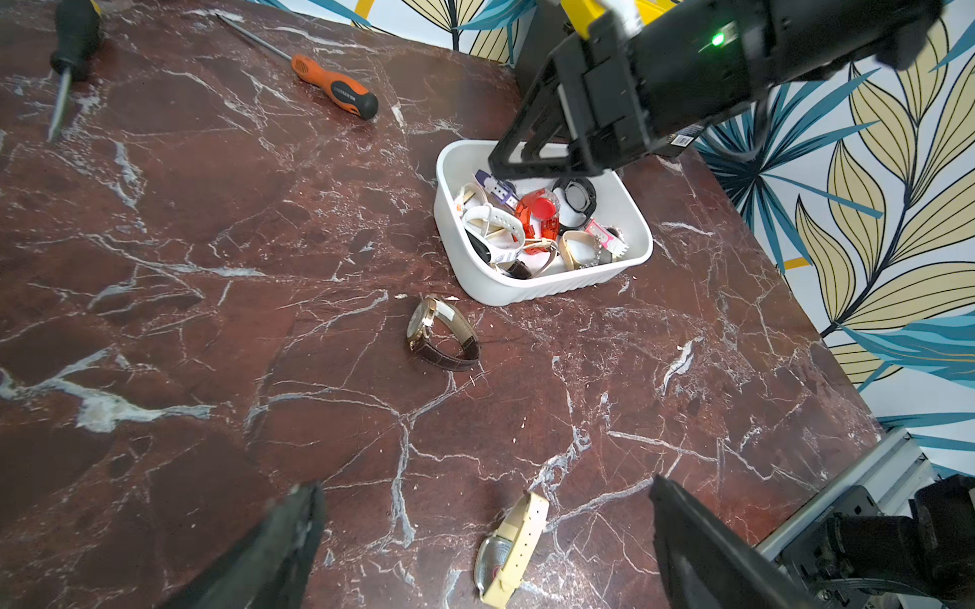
To center the cream-strapped watch @ (506, 550) on the tool axis, the gripper moves 1 centimetre to the right and 17 centimetres down.
In the wrist camera view, aligning the jaws with the orange-handled screwdriver takes a move of 15 centimetres to the left and 11 centimetres up.
The left-right offset of the brown-strapped watch @ (434, 309) with respect to the end effector is 4 centimetres to the left.
Along the gripper's pointing direction, the cream-strapped watch @ (506, 550) lies ahead of the fingertips by 8 centimetres.
